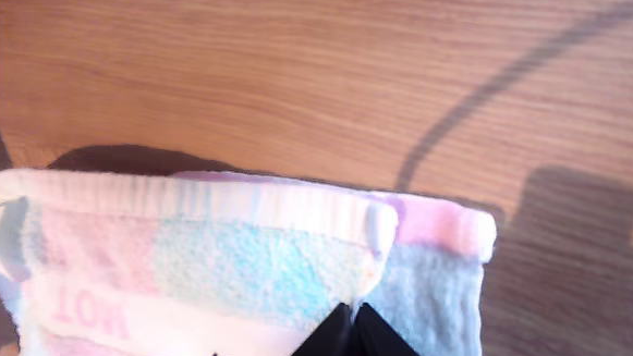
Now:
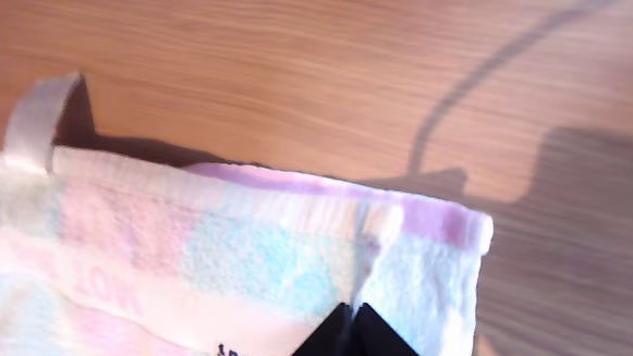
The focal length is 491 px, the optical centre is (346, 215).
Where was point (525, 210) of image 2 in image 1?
[592, 229]
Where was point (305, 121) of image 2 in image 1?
[316, 120]
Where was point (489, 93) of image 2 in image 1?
[541, 73]
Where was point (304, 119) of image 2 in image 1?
[315, 117]
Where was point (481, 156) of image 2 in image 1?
[530, 157]
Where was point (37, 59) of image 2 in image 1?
[56, 65]
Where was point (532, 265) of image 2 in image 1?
[602, 303]
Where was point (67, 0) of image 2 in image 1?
[81, 1]
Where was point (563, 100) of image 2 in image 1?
out of view
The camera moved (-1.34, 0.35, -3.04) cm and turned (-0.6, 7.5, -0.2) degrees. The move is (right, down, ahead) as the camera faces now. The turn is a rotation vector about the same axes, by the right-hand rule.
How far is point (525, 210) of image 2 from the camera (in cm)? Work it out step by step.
Match in image 1: (592, 229)
Lens distortion: small
With the camera's turn undone = (592, 229) rotated by (0.6, -7.5, 0.2) degrees = (516, 224)
Disparity in y = 224 - 210 = 14 px
Pixels from centre = 224 - 215 = 9 px
Depth = (focal length × move down - pixels from centre × move ahead) / disparity = (491 × 0.35 - 9 × (-3.04)) / 14 = (171.85 - (-27.36)) / 14 = 199.21 / 14 = 14.2 cm
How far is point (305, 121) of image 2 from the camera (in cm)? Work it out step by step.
Match in image 1: (316, 120)
Lens distortion: small
With the camera's turn undone = (316, 120) rotated by (0.6, -7.5, 0.2) degrees = (251, 113)
Disparity in x = 251 - 305 = -54 px
Pixels from centre = 251 - 346 = -95 px
Depth = (focal length × move right - pixels from centre × move ahead) / disparity = (491 × (-1.34) - (-95) × (-3.04)) / (-54) = (-657.94 - 288.8) / (-54) = -946.74 / (-54) = 17.5 cm
